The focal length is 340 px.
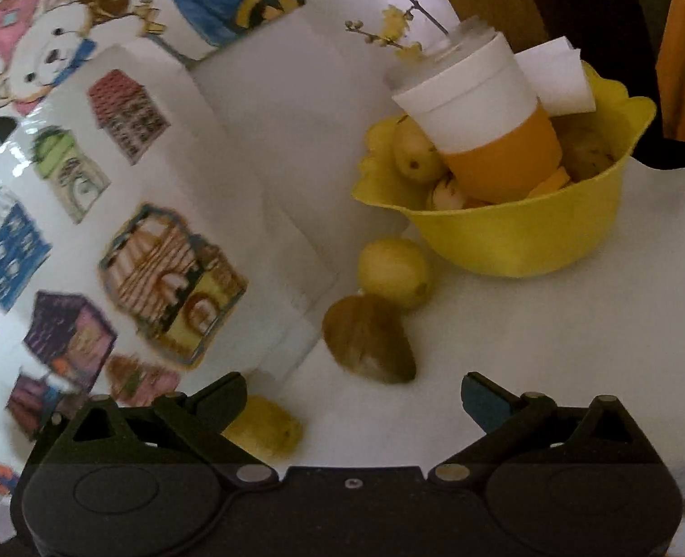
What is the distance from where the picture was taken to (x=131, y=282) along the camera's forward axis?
206 millimetres

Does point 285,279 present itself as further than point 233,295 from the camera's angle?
Yes

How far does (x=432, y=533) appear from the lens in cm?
3.8

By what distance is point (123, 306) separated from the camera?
0.203 metres

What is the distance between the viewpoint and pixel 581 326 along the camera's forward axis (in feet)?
0.577

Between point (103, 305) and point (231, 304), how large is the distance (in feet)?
0.341

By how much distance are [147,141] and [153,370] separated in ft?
0.552

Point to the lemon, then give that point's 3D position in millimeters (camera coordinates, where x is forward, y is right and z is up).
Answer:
[392,272], at (249, 37, 5)

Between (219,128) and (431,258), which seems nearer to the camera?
(219,128)

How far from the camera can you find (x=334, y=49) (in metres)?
0.253

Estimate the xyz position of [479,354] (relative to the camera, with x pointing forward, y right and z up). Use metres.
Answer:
(0.208, 0.092, -0.050)

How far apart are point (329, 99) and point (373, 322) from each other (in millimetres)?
204

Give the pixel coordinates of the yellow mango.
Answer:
[264,427]

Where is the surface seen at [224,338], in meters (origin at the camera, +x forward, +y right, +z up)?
(0.260, -0.096, -0.048)

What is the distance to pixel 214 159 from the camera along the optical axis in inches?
9.21

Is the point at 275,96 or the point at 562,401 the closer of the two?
the point at 562,401

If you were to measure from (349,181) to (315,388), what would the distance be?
18.9cm

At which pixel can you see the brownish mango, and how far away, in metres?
(368,339), 0.237 metres

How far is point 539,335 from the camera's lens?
0.191 metres

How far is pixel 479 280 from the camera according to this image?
248 mm
